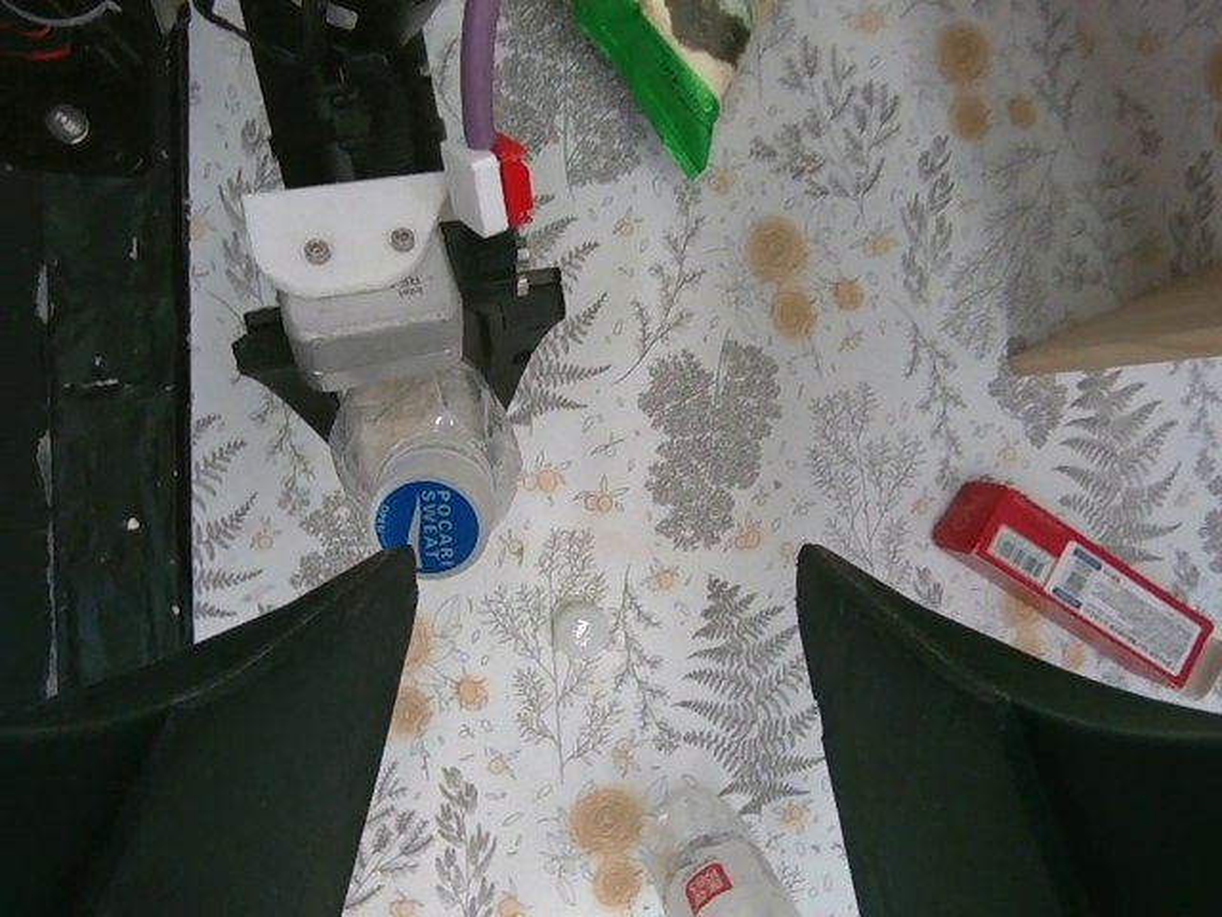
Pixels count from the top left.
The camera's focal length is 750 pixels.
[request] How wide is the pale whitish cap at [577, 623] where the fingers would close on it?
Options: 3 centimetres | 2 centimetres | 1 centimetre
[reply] 3 centimetres
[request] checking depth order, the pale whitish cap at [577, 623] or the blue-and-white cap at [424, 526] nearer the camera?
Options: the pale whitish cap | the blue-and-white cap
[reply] the blue-and-white cap
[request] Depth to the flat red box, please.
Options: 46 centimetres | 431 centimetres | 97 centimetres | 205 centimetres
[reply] 46 centimetres
